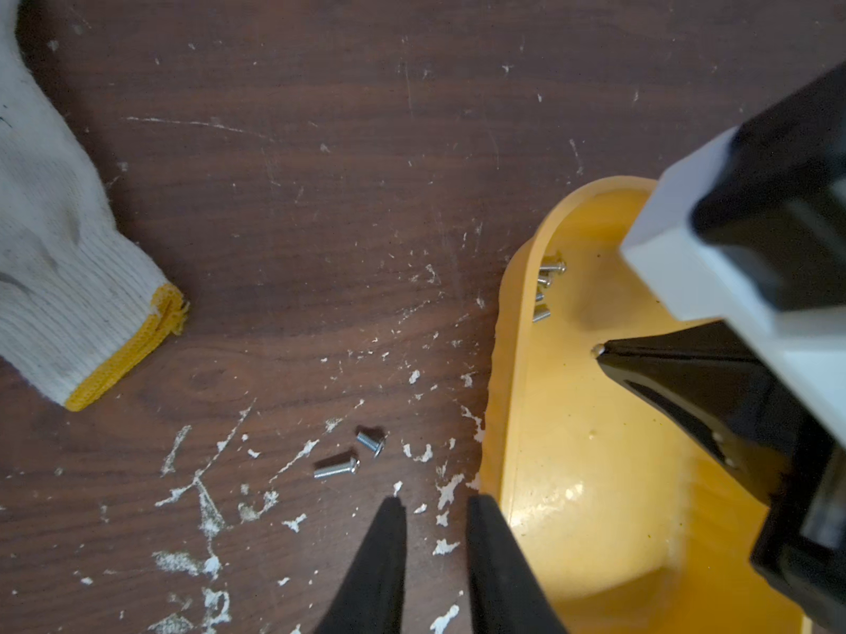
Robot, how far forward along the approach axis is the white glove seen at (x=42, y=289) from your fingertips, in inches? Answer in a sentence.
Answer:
The fingertips would draw even with the white glove seen at (x=42, y=289) after a forward move of 3.5in.
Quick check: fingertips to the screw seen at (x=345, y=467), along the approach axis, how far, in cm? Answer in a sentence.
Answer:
Along the tool axis, the screw seen at (x=345, y=467) sits beyond the tool tip by 7.3cm.
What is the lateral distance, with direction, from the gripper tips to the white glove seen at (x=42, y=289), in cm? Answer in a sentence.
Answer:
The TCP must translate sideways to align with the white glove seen at (x=42, y=289), by 18.1cm to the left.
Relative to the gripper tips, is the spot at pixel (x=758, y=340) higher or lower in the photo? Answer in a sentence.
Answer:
The spot at pixel (x=758, y=340) is higher in the photo.
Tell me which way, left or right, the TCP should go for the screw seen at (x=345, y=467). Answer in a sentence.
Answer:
Relative to the end effector, the screw seen at (x=345, y=467) falls on the left.
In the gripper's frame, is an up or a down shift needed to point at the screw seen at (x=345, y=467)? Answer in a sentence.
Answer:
For pointing at the screw seen at (x=345, y=467), the required vertical shift in the gripper's frame is down.
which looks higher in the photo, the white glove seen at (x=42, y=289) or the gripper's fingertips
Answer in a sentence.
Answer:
In the photo, the white glove seen at (x=42, y=289) appears higher than the gripper's fingertips.
